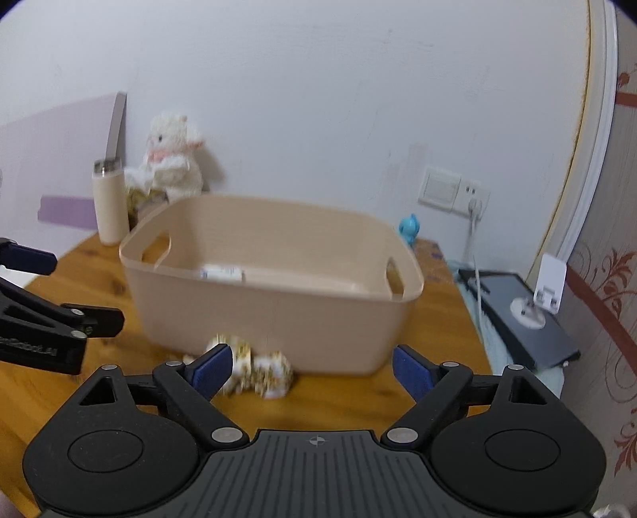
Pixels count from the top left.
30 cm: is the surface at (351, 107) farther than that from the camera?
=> yes
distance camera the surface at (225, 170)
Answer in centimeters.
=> 65.9 cm, roughly.
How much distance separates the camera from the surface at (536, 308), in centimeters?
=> It's 53.3 cm away.
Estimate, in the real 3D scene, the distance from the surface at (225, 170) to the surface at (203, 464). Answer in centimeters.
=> They're about 70.6 cm apart.
